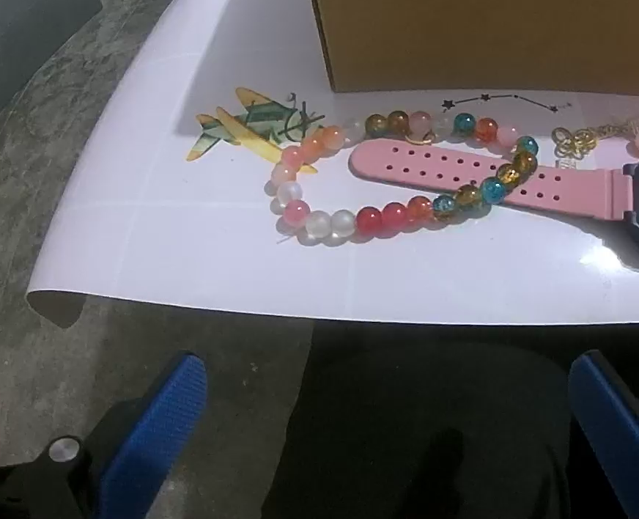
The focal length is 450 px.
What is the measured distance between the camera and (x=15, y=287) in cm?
82.5

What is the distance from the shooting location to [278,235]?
177 millimetres

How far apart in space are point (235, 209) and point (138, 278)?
2.03 inches

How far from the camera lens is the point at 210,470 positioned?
0.632 m

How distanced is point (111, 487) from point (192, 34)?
0.862ft

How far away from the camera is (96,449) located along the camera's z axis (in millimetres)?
75

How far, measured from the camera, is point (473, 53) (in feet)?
0.563

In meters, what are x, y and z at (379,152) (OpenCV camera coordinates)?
(0.025, -0.044, 0.182)

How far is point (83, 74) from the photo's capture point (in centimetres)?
110.3

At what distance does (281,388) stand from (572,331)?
573 millimetres

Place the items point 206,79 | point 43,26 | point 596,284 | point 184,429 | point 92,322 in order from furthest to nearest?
1. point 43,26
2. point 92,322
3. point 206,79
4. point 596,284
5. point 184,429

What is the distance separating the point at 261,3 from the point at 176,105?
3.73 inches

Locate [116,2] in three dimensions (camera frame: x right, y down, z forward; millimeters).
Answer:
(-740, -866, 1272)

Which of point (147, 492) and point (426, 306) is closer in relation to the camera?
point (147, 492)

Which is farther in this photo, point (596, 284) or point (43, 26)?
point (43, 26)

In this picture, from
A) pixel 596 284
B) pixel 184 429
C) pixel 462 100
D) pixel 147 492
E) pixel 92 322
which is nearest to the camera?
pixel 147 492

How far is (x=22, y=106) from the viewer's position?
1119 millimetres

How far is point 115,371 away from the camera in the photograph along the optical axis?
0.704 meters

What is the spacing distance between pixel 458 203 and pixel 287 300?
73mm

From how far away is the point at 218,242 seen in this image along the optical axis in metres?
0.181

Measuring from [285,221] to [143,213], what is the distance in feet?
0.232

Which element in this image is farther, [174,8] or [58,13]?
[58,13]

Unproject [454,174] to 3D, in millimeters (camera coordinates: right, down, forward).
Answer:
(54, -34, 171)
